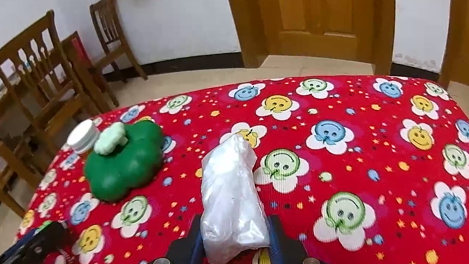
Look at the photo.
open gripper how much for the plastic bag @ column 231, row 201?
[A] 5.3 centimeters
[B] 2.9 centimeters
B
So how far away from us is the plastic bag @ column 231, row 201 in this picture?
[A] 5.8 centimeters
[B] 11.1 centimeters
B
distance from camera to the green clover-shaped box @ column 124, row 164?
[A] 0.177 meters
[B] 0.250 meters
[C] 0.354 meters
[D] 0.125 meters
A
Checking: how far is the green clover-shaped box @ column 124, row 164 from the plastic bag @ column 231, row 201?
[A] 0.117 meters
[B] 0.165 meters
A
